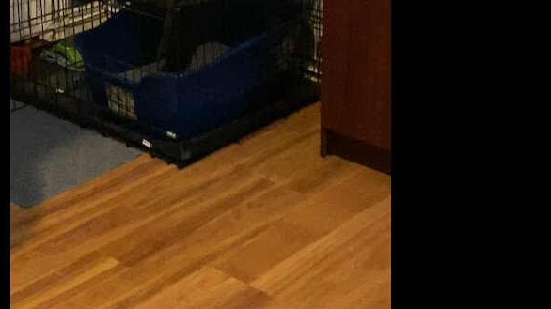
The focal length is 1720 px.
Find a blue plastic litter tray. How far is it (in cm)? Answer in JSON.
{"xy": [177, 71], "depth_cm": 333.6}
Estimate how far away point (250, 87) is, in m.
3.455
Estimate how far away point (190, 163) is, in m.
3.331
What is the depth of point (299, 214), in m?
3.135
